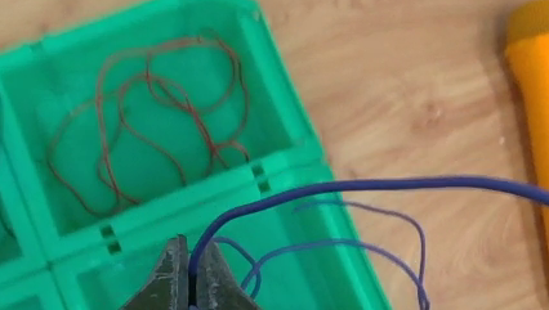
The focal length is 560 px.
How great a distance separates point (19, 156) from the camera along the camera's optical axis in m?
0.286

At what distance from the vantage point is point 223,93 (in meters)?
0.395

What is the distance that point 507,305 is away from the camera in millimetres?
412

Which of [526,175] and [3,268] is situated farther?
[526,175]

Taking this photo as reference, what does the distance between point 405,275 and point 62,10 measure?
30.6 centimetres

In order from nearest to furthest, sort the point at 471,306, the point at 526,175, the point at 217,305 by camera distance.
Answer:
1. the point at 217,305
2. the point at 471,306
3. the point at 526,175

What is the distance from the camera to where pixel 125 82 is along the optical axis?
0.375 meters

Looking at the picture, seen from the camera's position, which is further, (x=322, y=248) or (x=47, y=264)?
(x=322, y=248)

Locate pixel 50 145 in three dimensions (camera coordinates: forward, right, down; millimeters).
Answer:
(361, -151, -6)

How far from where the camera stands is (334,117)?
41.2 cm

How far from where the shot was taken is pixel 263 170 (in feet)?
1.023

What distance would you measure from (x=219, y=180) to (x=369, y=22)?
195 millimetres

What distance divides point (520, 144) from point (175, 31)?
0.871ft

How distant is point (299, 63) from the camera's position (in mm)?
414

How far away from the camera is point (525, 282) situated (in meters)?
0.417

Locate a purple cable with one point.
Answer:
(440,179)

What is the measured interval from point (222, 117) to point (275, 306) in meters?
0.135

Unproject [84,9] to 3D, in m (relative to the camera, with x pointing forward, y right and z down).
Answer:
(0.390, -0.136, -0.104)
